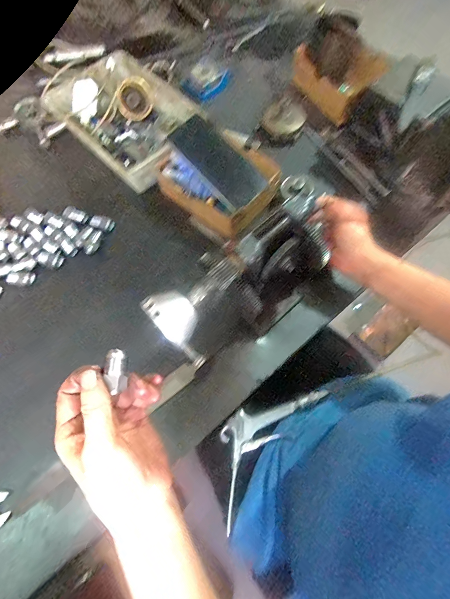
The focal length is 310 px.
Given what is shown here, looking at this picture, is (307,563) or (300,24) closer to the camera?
(307,563)

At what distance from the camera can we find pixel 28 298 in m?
0.465

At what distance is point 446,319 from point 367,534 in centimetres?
27.3

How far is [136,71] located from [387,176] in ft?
1.561

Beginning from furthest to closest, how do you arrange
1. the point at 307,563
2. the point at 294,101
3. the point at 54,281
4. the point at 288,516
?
1. the point at 294,101
2. the point at 54,281
3. the point at 288,516
4. the point at 307,563

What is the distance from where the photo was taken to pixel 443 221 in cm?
52.4

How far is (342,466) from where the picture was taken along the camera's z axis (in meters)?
0.424

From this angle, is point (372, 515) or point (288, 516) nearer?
point (372, 515)

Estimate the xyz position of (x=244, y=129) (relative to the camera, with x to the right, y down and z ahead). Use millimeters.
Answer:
(41, -358, 652)

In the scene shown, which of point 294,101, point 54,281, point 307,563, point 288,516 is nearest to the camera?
point 307,563

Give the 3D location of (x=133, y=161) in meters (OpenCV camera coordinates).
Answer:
(-0.160, -0.242, 0.544)

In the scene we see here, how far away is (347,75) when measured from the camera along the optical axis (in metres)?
0.593

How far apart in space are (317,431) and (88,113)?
25.24 inches

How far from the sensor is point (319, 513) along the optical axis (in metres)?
0.402

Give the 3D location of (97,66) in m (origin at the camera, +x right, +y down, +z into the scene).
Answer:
(-0.226, -0.414, 0.552)

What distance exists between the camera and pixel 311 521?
1.311ft

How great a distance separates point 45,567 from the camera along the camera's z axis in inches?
13.90

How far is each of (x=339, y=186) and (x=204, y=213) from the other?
0.805 ft

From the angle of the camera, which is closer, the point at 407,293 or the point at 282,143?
the point at 407,293

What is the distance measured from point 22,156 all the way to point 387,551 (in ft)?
2.606

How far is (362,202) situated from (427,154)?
0.105 meters

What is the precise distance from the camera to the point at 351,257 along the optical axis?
0.403 meters

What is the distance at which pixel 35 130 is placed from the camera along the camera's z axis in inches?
22.75
